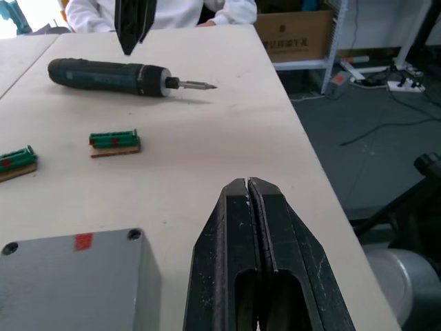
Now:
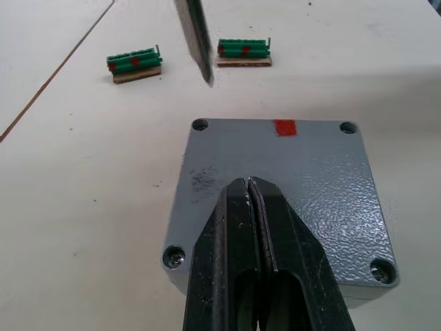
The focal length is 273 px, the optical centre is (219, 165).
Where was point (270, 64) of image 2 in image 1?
[139, 151]
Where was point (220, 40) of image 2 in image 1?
[91, 134]
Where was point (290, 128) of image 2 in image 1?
[87, 242]
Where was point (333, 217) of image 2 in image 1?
out of view
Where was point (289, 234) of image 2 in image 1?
on the gripper
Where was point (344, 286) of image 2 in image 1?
on the gripper
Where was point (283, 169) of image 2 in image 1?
[66, 289]
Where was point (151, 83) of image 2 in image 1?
[24, 181]
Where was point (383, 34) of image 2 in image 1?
[242, 112]
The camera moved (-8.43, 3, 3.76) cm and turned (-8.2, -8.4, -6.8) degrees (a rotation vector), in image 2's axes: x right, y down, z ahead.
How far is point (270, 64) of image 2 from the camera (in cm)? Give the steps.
Match in image 1: (139, 151)
Lens distortion: small
Corrected for the turn = (139, 151) rotated by (8.2, 8.4, 6.8) degrees = (184, 105)
Shift in x = 184 - 270 = -86 px
Pixels from centre = 184 - 219 = -35 px
Depth = (focal length · move right - pixels from centre · move ahead) / shift = (273 · (-8.43) - (-35) · 3.76) / (-86) = (-2301.39 - (-131.6)) / (-86) = -2169.79 / (-86) = 25.2 cm
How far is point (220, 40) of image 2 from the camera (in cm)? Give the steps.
Match in image 1: (91, 134)
Lens distortion: small
Corrected for the turn = (91, 134) rotated by (8.2, 8.4, 6.8) degrees = (141, 84)
Shift in x = 141 - 220 = -79 px
Pixels from centre = 141 - 219 = -78 px
Depth = (focal length · move right - pixels from centre · move ahead) / shift = (273 · (-8.43) - (-78) · 3.76) / (-79) = (-2301.39 - (-293.28)) / (-79) = -2008.11 / (-79) = 25.4 cm
